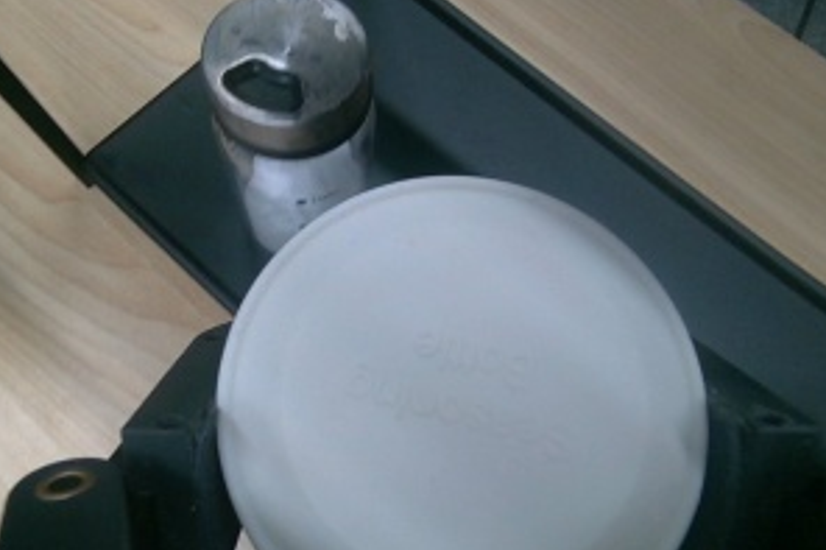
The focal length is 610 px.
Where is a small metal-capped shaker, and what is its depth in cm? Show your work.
Pixel: (286, 65)
Edge pixels: (215, 131), (371, 99)
Size in the image = √((371 − 215)² + (131 − 99)²) = 159 px
True size ≈ 5.6 cm
Depth = focal length × true size ÷ size in the image = 610 × 5.6 ÷ 159 = 21.5 cm
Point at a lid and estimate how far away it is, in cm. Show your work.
Pixel: (464, 420)
Edge pixels: (219, 413), (704, 413)
Size in the image = 704 − 219 = 485 px
True size ≈ 6.2 cm
Depth = focal length × true size ÷ size in the image = 610 × 6.2 ÷ 485 = 7.8 cm
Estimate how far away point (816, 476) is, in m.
0.07
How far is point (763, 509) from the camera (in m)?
0.07
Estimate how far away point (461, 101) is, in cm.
33.1
